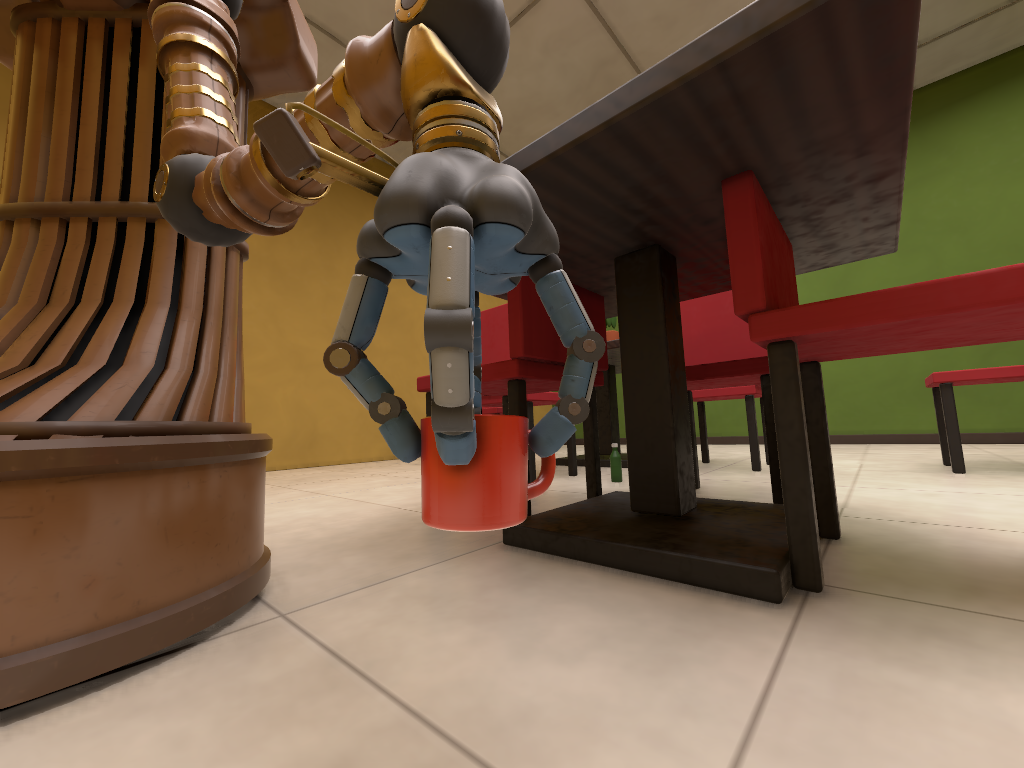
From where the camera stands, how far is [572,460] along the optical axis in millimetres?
2221

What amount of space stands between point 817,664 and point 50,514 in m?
0.85

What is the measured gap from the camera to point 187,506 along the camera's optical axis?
1.808 feet

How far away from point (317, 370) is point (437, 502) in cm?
383.9

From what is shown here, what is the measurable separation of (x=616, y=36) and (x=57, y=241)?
3.73 metres

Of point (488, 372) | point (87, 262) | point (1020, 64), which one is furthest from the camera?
point (1020, 64)

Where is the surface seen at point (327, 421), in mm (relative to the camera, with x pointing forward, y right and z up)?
(3692, -1663, -338)

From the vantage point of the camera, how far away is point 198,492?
22.32 inches

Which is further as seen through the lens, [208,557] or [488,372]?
[488,372]

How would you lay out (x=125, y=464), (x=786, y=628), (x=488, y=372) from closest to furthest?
(x=125, y=464) < (x=786, y=628) < (x=488, y=372)

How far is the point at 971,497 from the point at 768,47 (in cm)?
159.6

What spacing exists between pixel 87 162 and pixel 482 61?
0.85 m

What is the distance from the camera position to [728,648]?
1.608 ft

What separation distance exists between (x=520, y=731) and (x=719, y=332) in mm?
1598

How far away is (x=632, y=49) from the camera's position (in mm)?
3205

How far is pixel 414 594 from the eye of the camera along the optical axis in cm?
69.0

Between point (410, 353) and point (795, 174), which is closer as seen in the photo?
point (795, 174)

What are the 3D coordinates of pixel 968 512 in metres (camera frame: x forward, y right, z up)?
(1.102, 1.228, -0.346)

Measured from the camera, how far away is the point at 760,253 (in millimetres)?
693

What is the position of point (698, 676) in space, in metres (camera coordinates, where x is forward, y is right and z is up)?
(0.439, 0.200, -0.313)

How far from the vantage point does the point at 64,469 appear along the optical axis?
447 mm

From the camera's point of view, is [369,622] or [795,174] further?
[795,174]

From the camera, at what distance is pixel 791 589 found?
0.65 metres
